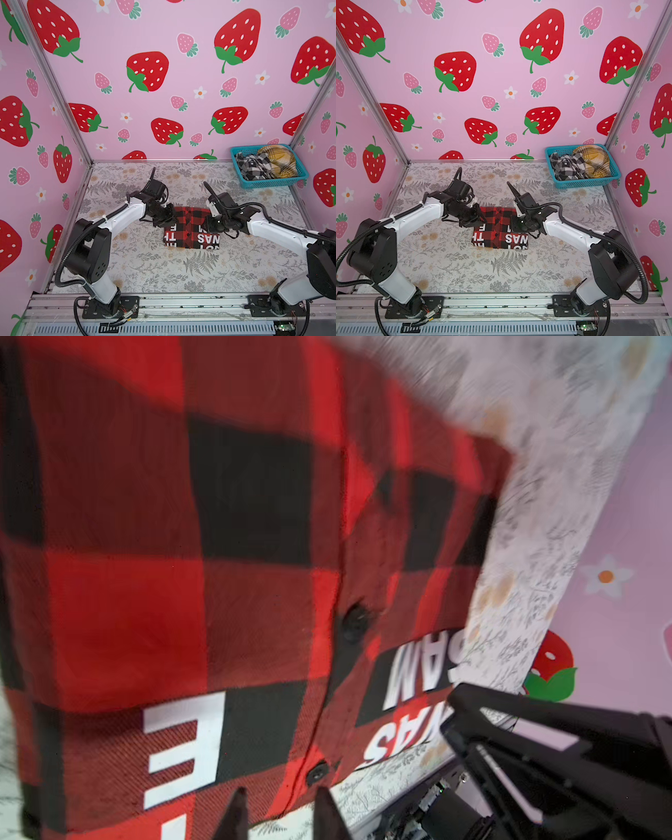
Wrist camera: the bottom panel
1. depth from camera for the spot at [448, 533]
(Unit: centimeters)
20.4 centimeters
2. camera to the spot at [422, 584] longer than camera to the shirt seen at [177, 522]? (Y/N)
Y
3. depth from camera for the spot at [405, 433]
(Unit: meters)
0.159 meters
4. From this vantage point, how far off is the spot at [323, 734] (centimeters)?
18.0 centimeters
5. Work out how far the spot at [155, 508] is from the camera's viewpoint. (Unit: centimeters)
9.2 centimeters
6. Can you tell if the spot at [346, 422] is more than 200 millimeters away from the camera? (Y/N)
N
